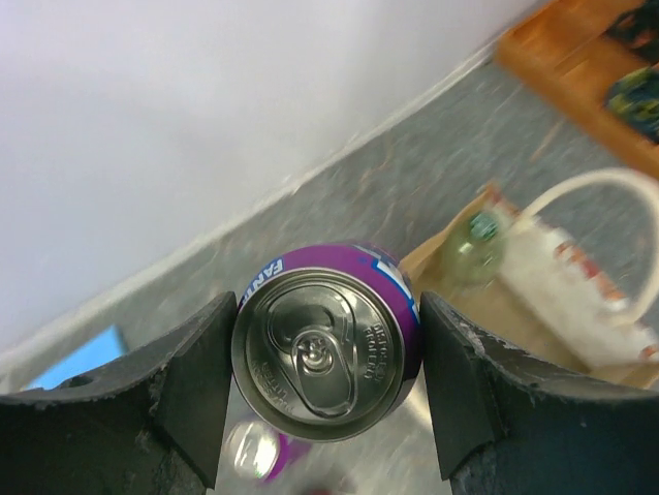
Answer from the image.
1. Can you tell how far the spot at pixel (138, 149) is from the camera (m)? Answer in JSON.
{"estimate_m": 0.426}
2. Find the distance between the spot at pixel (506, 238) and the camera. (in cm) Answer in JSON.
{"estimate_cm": 41.4}
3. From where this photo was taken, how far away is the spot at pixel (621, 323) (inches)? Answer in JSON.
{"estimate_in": 13.3}
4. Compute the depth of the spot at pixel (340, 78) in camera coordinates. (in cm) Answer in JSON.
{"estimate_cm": 49.1}
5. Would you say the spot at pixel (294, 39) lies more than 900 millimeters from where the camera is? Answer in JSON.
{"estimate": false}
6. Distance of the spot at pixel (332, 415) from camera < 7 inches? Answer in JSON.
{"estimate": true}
